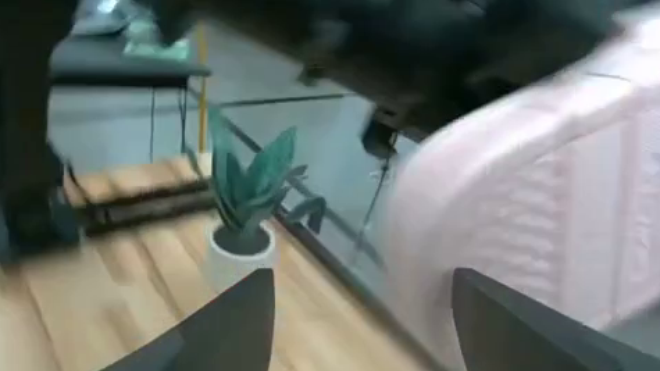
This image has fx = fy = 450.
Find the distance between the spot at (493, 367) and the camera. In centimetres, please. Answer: It's roughly 8.5 cm from the lens.
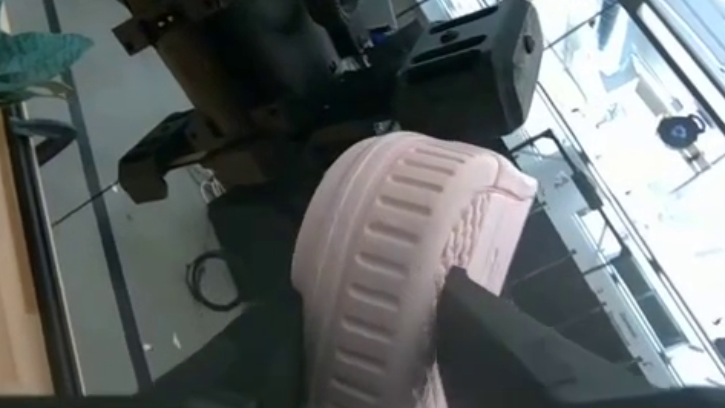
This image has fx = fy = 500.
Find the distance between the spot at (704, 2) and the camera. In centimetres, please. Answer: It's roughly 286.4 cm from the lens.
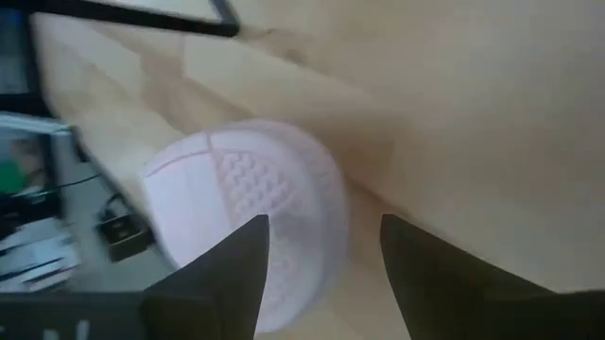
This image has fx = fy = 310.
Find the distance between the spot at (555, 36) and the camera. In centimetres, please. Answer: It's roughly 10.1 cm from the lens.
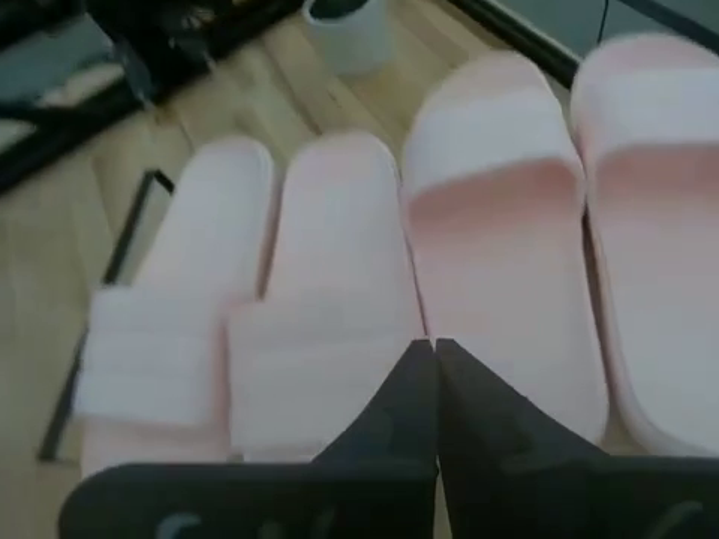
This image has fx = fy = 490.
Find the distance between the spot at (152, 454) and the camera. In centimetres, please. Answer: It's roughly 25.6 cm from the lens.
